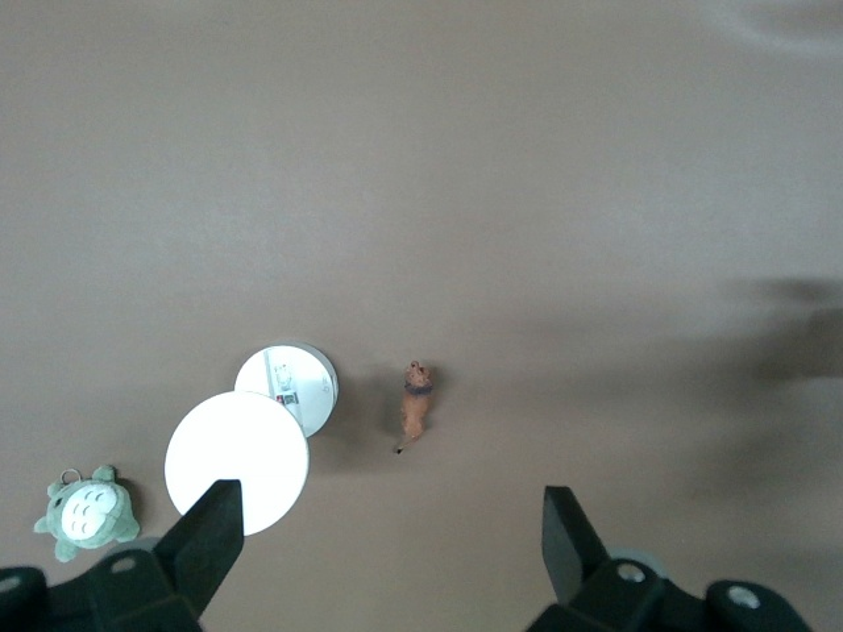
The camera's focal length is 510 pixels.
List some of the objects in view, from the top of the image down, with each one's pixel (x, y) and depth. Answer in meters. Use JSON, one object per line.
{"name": "white round container", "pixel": [295, 375], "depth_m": 0.607}
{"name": "brown dog figurine", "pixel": [418, 389], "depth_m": 0.569}
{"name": "white round lid", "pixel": [248, 437], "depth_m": 0.422}
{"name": "green plush keychain", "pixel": [94, 512], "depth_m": 0.590}

